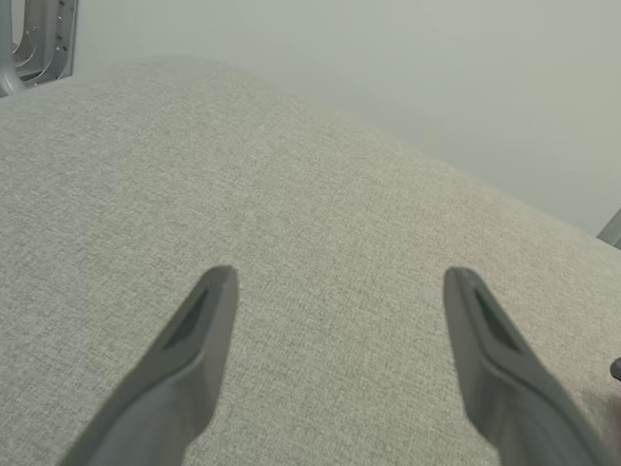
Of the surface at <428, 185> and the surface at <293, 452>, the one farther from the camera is the surface at <428, 185>.
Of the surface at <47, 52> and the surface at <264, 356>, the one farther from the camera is the surface at <47, 52>.
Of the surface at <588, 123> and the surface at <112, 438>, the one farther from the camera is the surface at <588, 123>.
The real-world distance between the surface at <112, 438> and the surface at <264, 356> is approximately 16.2 cm.
